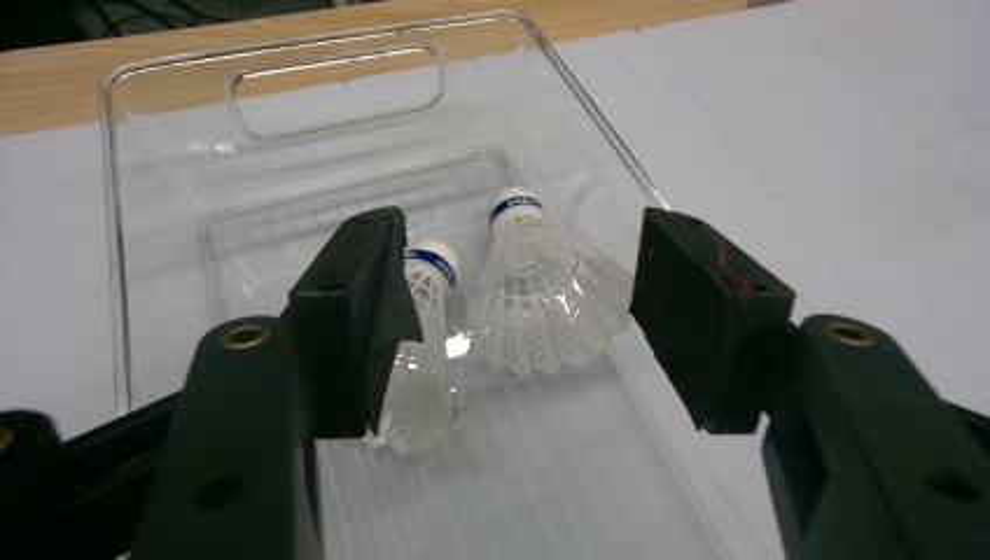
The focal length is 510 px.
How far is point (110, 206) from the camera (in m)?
0.143
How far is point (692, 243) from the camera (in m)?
0.095
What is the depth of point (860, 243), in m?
0.267
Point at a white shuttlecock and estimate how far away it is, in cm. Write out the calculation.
Pixel: (421, 407)
Opposite edges: (411, 448), (448, 249)
Span in the image = √((448 - 411)² + (448 - 249)²) = 202 px
Real span ≈ 7.7 cm
Depth = focal length × real span / span in the image = 510 × 7.7 / 202 = 19.4 cm
